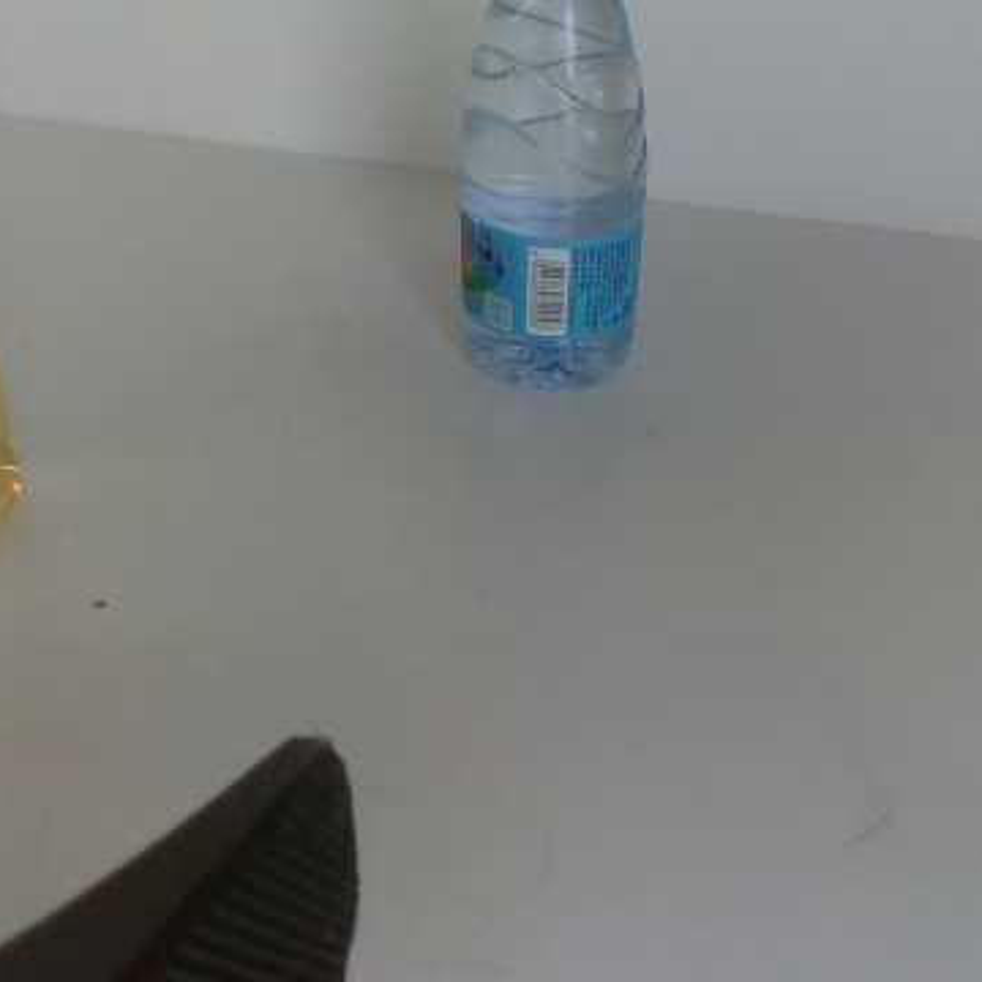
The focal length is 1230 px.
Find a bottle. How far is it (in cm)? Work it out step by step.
Location: (552, 200)
Edges: (462, 195), (645, 195)
Size in pixels = 645 - 462 = 183 px
Real size ~ 6.2 cm
Distance = focal length * real size / size in pixels = 1230 * 6.2 / 183 = 41.7 cm
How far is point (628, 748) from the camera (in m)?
0.309
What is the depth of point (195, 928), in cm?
8.3
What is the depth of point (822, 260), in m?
0.577
